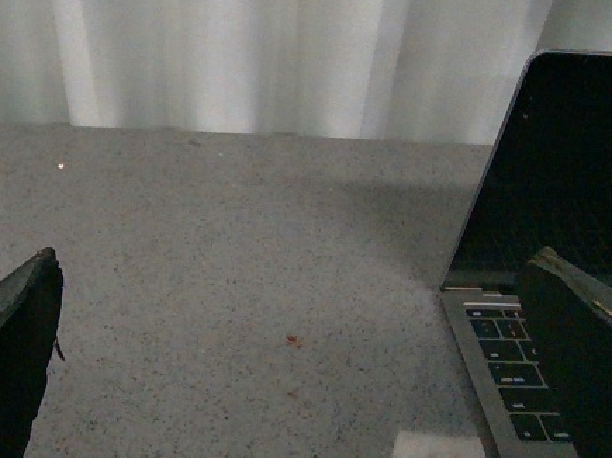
The forward offset of the laptop from the gripper's fingertips along the gripper's pointing direction is 23 centimeters.
The lateral shift required before the jaws line up with the laptop is 22 centimeters to the right.
